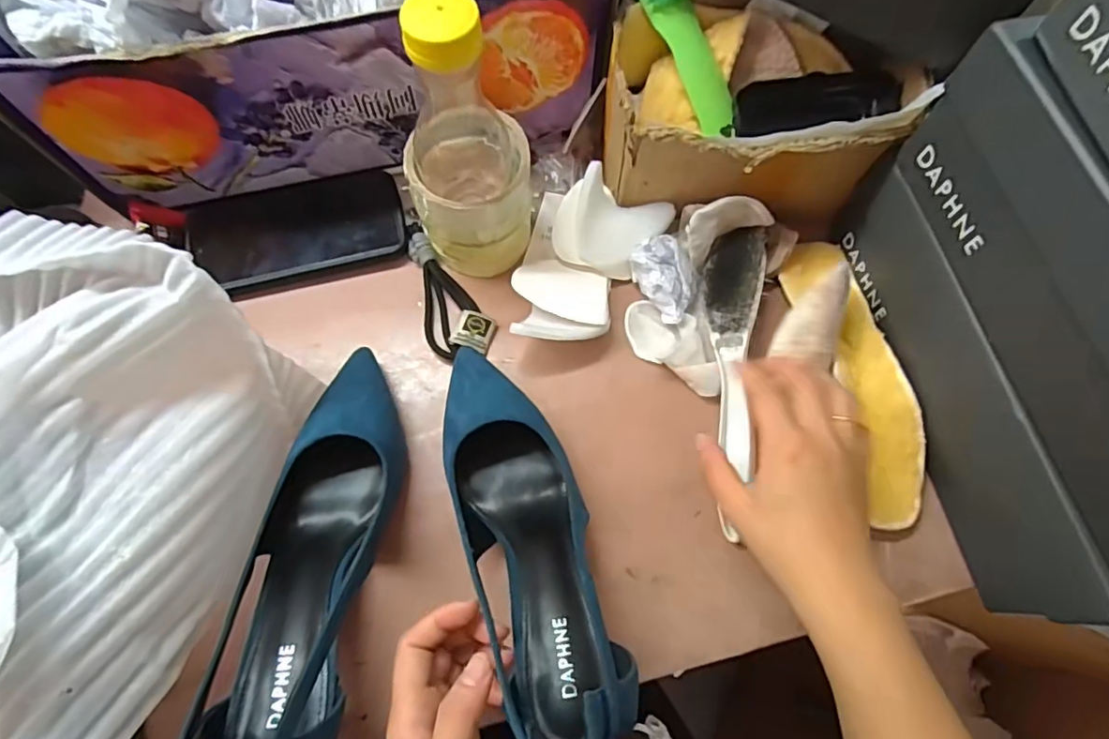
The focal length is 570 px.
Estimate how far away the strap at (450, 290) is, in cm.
43.6
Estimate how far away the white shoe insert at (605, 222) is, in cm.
43.3
